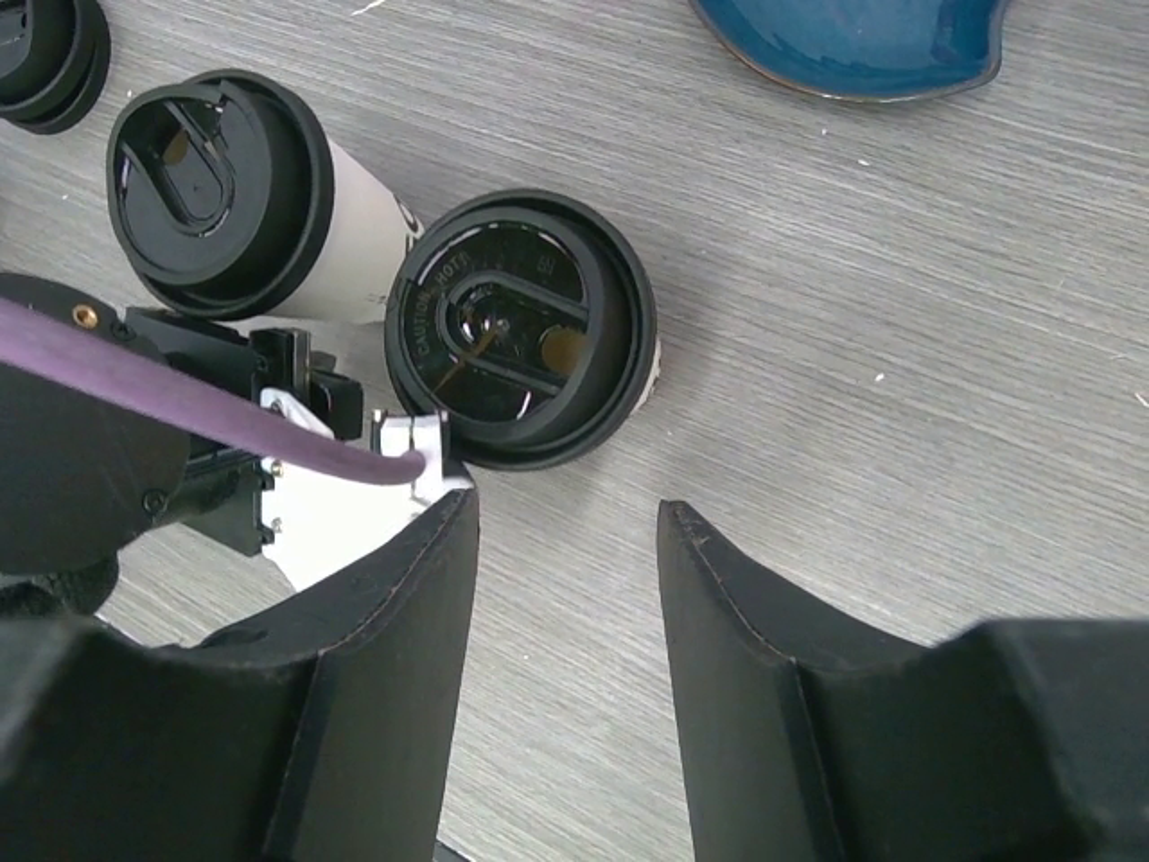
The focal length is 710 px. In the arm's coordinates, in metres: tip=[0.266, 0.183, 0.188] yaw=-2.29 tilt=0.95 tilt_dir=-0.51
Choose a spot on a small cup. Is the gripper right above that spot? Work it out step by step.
Small cup: at (245, 216)
Spot straight below the gripper: (677, 486)
Error right in the image ≈ -0.109 m
Error up in the image ≈ 0.084 m
Image right, in the arm's axes = (cos(yaw), sin(yaw)) = (cos(-2.29), sin(-2.29)) = (-0.659, -0.752)
Image up, in the arm's axes = (-sin(yaw), cos(yaw)) = (0.752, -0.659)
Move = error right · image right + error up · image up = -0.109 · (-0.659, -0.752) + 0.084 · (0.752, -0.659) = (0.135, 0.027) m
Goal = tip + move = (0.266, 0.183) + (0.135, 0.027) = (0.401, 0.210) m
Length of the move = √(0.135² + 0.027²) = 0.138 m
Lined up (within 0.02 m)? 0.138 ≥ 0.02, so no
